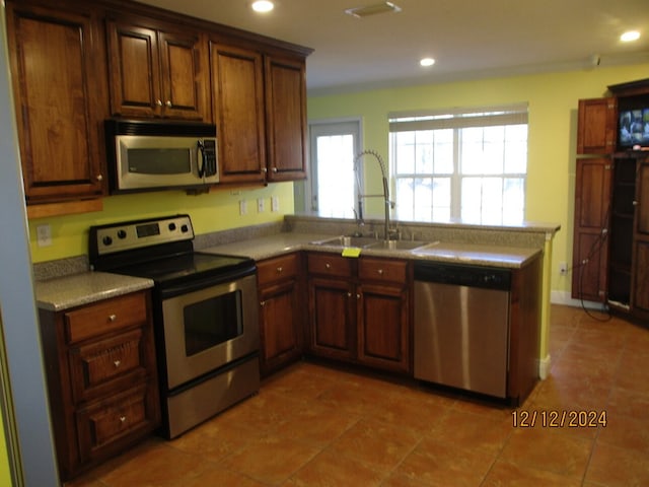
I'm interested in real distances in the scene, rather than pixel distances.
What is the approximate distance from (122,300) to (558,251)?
4192mm

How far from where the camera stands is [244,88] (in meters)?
3.65

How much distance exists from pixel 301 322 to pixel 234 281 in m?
0.84

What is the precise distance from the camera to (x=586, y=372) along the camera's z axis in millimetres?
3639

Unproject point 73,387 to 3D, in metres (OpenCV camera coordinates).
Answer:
(-1.13, 0.65, 2.47)

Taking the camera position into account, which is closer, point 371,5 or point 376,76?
point 371,5

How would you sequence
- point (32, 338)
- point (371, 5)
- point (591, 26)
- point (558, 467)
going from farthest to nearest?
point (591, 26), point (371, 5), point (558, 467), point (32, 338)

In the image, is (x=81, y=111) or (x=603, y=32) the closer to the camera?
(x=81, y=111)

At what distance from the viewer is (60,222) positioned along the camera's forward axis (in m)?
2.90

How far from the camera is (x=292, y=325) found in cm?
378

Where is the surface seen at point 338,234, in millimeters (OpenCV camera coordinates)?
(106, -67, 4270)

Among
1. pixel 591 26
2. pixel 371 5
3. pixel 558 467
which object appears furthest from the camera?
pixel 591 26

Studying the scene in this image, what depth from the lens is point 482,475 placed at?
2.53 meters

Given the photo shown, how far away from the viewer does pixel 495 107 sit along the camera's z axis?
17.8ft

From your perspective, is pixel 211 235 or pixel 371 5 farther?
pixel 211 235

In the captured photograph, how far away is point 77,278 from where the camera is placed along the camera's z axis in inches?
112

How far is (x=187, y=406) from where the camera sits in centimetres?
294

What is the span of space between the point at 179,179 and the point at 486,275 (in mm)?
1819

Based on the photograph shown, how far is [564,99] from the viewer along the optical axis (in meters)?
5.07

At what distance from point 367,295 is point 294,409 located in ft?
2.79

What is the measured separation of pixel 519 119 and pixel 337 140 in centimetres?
218

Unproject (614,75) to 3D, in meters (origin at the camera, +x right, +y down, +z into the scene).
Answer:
(2.53, -1.47, 4.80)

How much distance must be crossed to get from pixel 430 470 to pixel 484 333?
2.89ft
